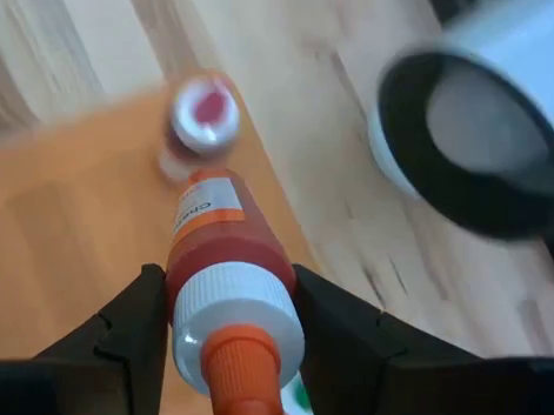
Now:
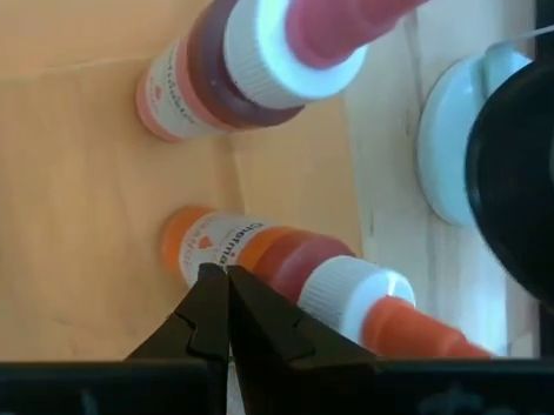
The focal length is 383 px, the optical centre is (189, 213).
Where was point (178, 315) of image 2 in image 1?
on the gripper
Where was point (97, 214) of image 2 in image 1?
[142, 236]
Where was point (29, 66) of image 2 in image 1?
[90, 157]
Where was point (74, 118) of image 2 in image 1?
[119, 180]
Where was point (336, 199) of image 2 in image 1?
[313, 198]
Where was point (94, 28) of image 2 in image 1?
[122, 127]
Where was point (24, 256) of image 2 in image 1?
[102, 269]
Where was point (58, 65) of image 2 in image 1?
[105, 152]
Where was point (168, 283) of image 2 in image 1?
hidden
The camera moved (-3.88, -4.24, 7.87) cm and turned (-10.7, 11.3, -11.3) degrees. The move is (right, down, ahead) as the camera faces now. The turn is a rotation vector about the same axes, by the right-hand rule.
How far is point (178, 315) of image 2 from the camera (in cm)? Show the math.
In image 1: it moves with the camera, so can't triangulate
Depth ≈ 7.4 cm
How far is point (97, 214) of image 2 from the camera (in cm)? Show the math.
In image 1: (142, 236)
Lens distortion: small
Corrected for the turn = (142, 236) rotated by (10.7, -11.3, 11.3) degrees = (65, 146)
Parallax in y = 146 - 214 = -68 px
Pixels from centre = 146 - 213 = -67 px
Depth = (focal length · move down - pixels from centre · move ahead) / parallax = (383 · (-4.24) - (-67) · 7.87) / (-68) = (-1623.92 - (-527.29)) / (-68) = -1096.63 / (-68) = 16.1 cm
